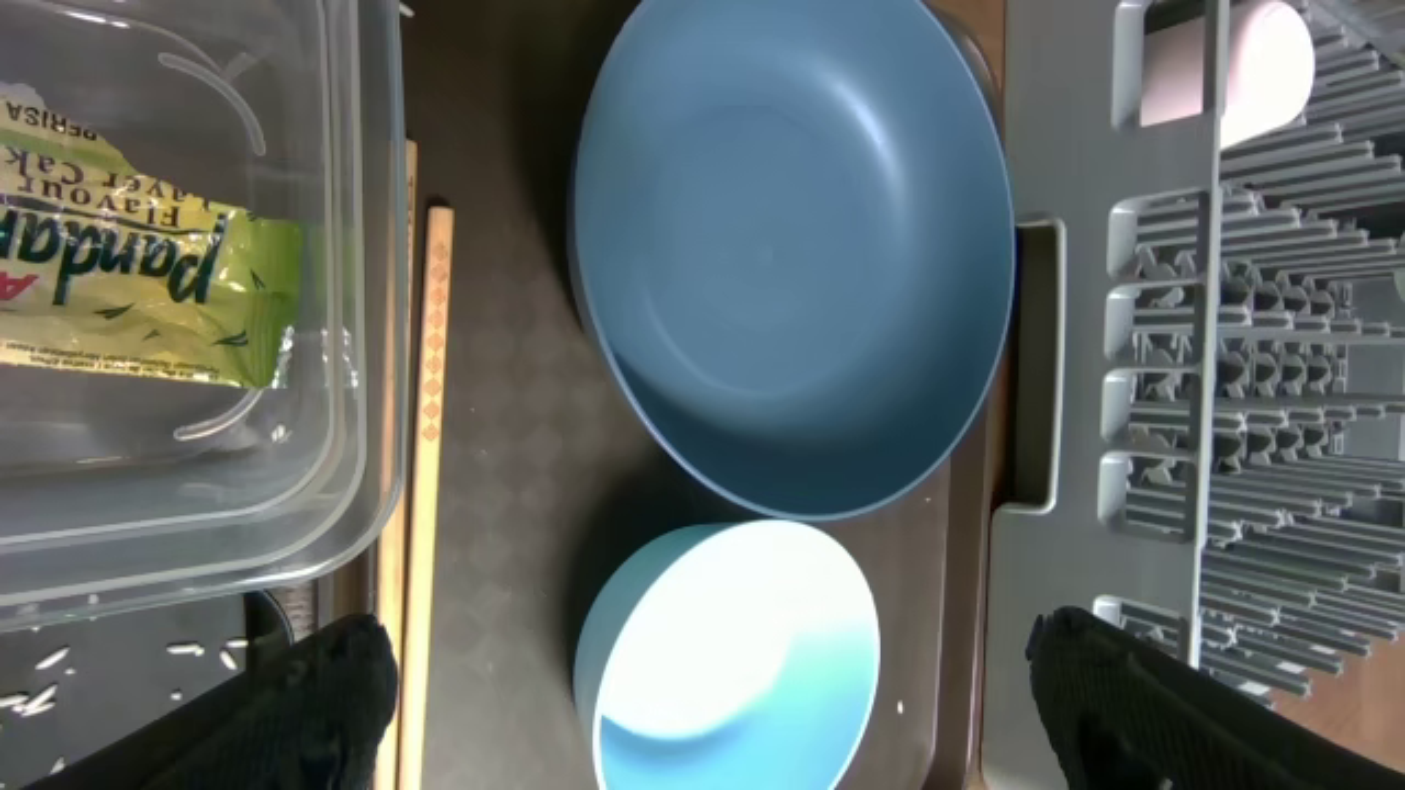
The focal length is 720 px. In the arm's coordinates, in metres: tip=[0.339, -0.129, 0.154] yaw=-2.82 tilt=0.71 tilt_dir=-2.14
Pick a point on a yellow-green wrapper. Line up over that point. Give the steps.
Yellow-green wrapper: at (148, 273)
Spot straight below the gripper: (430, 488)
Error right in the picture ≈ -0.069 m
Error up in the picture ≈ 0.059 m
Picture right, in the arm's axes = (cos(yaw), sin(yaw)) = (cos(-2.82), sin(-2.82)) = (-0.949, -0.316)
Picture up, in the arm's axes = (-sin(yaw), cos(yaw)) = (0.316, -0.949)
Move = error right × picture right + error up × picture up = -0.069 × (-0.949, -0.316) + 0.059 × (0.316, -0.949) = (0.084, -0.034) m
Goal = tip + move = (0.339, -0.129) + (0.084, -0.034) = (0.423, -0.163) m
Distance to move = √(0.084² + (-0.034)²) = 0.091 m
Already lined up (within 0.02 m)? 0.091 ≥ 0.02, so no
